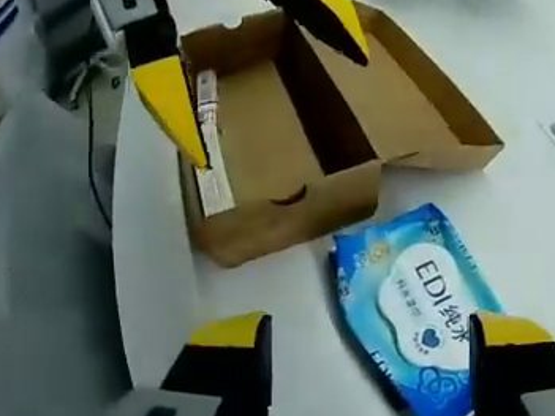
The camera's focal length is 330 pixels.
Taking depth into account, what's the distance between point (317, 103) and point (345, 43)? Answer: 22.4 cm
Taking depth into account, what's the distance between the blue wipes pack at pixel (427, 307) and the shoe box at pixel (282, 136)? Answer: 25.1 cm
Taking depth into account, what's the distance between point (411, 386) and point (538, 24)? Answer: 75.4 cm
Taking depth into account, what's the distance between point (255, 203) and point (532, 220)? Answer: 28.6 cm
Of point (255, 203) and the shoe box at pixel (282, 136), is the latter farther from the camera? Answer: yes
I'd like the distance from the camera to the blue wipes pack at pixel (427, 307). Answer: 22.9 cm
